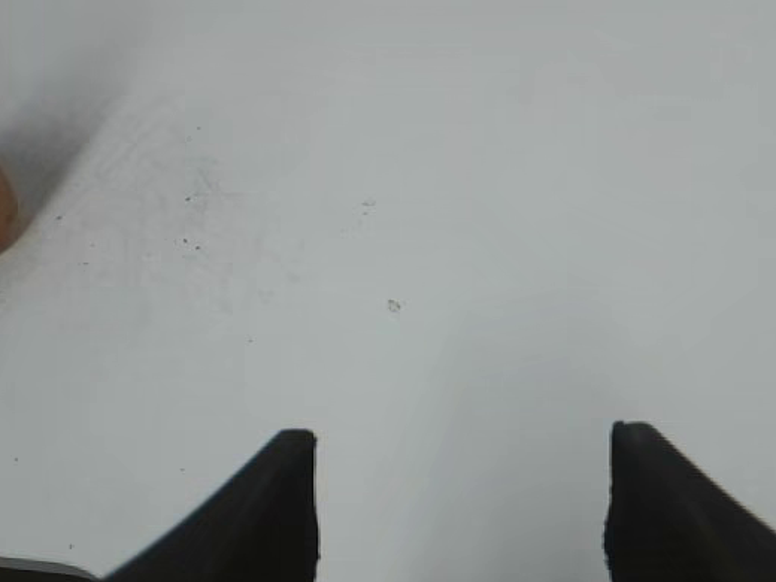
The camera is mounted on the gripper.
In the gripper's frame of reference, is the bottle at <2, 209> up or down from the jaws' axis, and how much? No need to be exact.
Down 4 cm.
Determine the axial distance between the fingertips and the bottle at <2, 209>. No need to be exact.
32 cm.
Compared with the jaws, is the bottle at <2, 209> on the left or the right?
Left.
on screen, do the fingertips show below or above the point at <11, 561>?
Above.
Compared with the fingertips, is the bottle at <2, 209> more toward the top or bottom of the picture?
Top.
